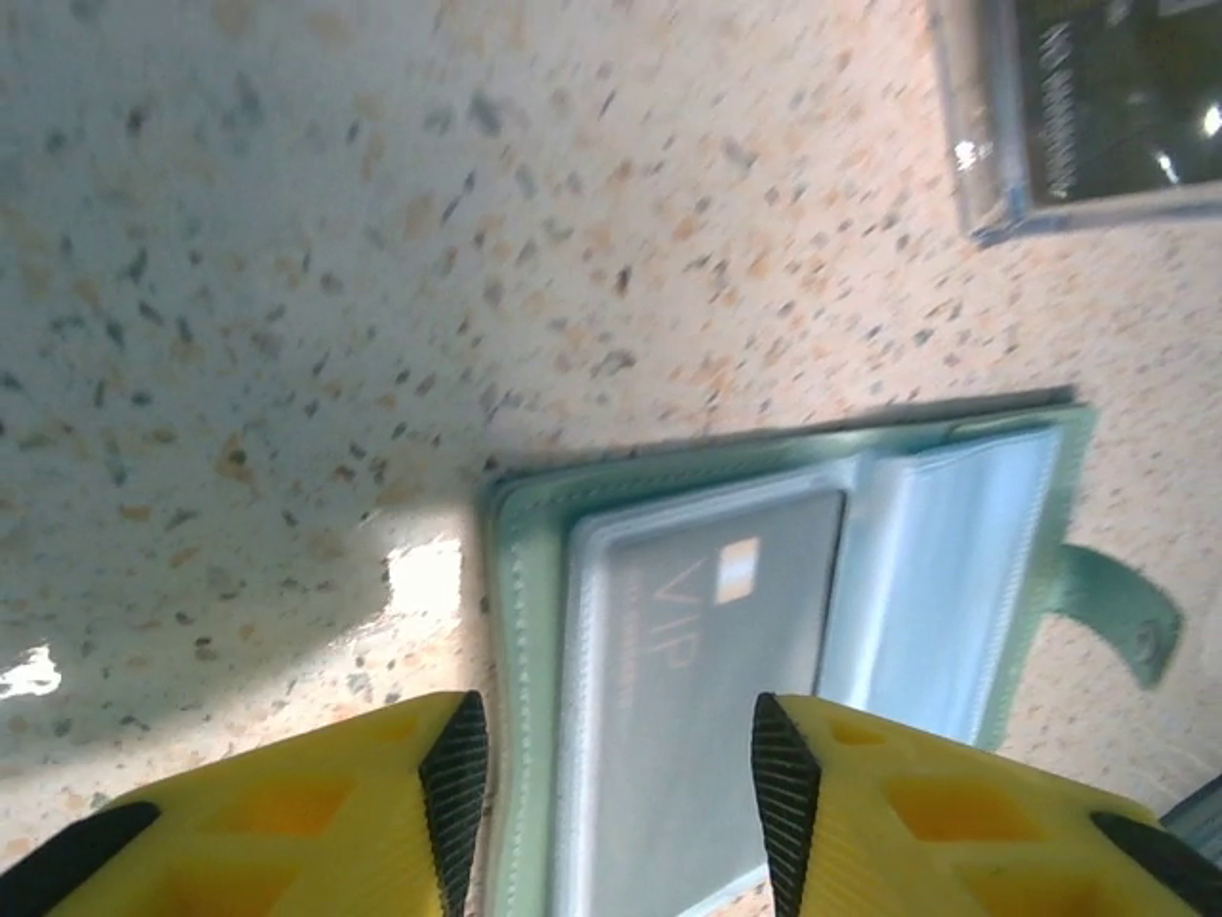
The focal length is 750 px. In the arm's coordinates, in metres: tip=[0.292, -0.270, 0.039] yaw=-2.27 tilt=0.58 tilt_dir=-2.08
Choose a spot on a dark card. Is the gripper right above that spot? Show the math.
Dark card: pixel (697, 650)
Spot straight below the gripper: (522, 622)
Error right in the picture ≈ 0.029 m
Error up in the picture ≈ -0.013 m
Picture right, in the arm's axes = (cos(yaw), sin(yaw)) = (cos(-2.27), sin(-2.27)) = (-0.644, -0.765)
Picture up, in the arm's axes = (-sin(yaw), cos(yaw)) = (0.765, -0.644)
Move = error right × picture right + error up × picture up = 0.029 × (-0.644, -0.765) + (-0.013) × (0.765, -0.644) = (-0.029, -0.014) m
Goal = tip + move = (0.292, -0.270) + (-0.029, -0.014) = (0.263, -0.284) m
Length of the move = √((-0.029)² + (-0.014)²) = 0.032 m
Lined up (within 0.02 m)? 0.032 ≥ 0.02, so no
